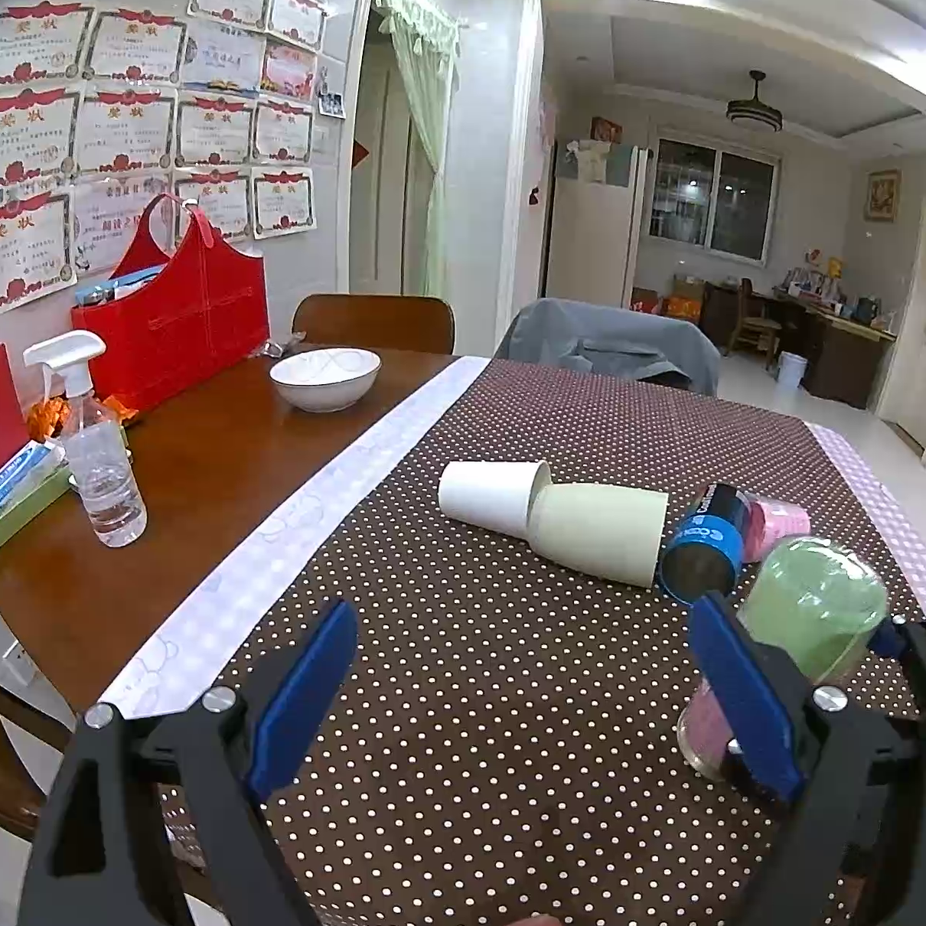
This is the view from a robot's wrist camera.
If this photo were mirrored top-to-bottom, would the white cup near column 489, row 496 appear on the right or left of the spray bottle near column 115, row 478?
right
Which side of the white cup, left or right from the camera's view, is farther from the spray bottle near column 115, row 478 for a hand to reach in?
right
